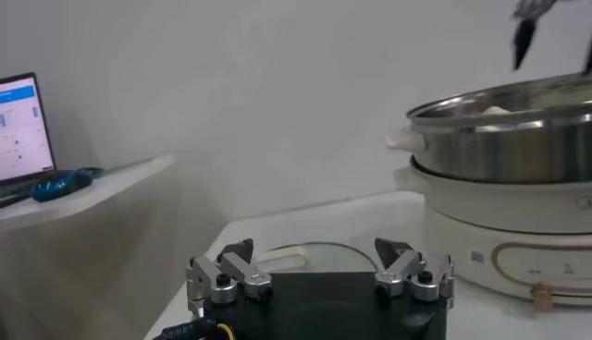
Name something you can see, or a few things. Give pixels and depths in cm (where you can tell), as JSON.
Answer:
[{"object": "steamer", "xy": [518, 139], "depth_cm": 28.9}, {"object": "cover", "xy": [310, 255]}, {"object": "laptop", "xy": [20, 125], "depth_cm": 72.5}]

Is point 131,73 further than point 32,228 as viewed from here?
No

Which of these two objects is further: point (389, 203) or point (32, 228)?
point (32, 228)

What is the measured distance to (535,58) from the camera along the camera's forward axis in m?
0.644

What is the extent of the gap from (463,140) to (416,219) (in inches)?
11.73

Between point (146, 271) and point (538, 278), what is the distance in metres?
0.927

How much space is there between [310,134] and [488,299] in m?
0.499

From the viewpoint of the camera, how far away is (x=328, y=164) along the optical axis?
0.761m

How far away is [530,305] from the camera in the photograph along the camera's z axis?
0.336 m

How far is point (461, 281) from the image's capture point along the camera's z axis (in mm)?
397

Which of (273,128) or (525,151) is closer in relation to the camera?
(525,151)

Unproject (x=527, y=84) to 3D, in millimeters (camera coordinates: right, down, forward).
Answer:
(374, -146, 487)

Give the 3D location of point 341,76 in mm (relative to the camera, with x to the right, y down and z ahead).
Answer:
(105, -228, 703)

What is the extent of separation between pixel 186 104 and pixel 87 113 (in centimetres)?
27.7

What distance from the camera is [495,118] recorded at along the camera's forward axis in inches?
11.70

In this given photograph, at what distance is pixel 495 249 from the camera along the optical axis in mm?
339

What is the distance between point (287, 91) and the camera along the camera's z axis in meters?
0.725

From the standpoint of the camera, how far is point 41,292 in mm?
965
